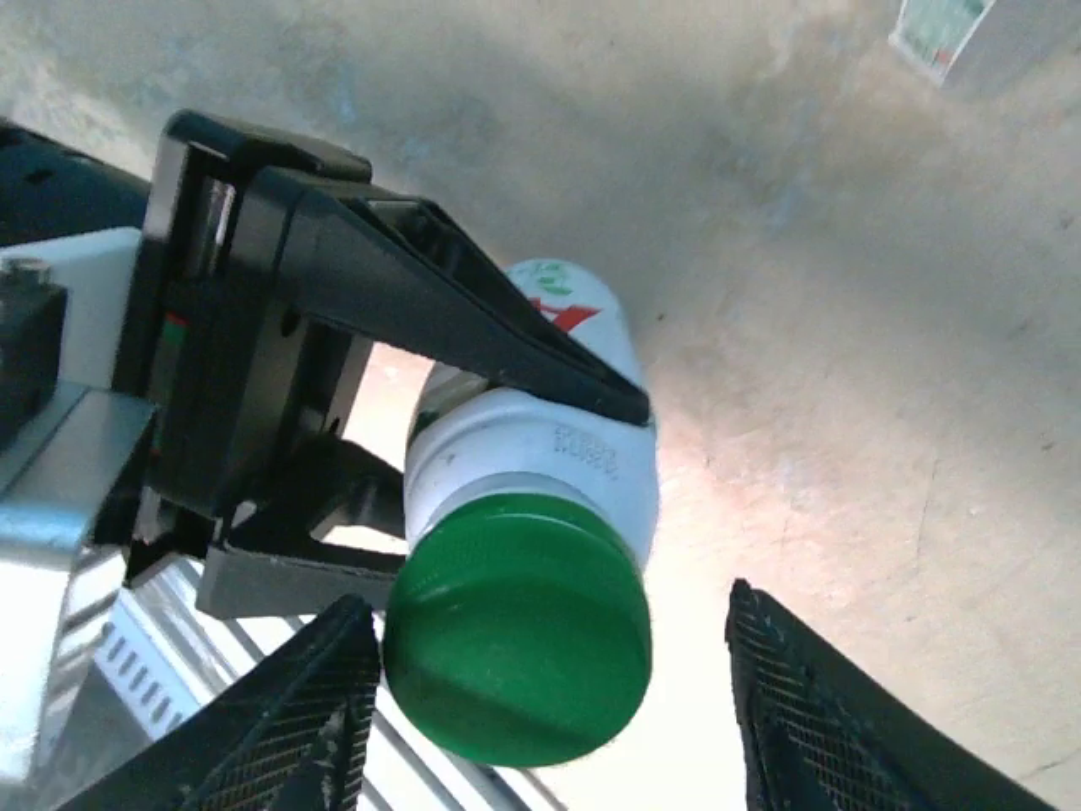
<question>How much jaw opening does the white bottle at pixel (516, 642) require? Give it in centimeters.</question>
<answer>3.4 centimeters</answer>
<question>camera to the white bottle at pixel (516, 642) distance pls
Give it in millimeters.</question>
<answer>92 millimeters</answer>
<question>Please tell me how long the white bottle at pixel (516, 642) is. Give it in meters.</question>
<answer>0.064 meters</answer>
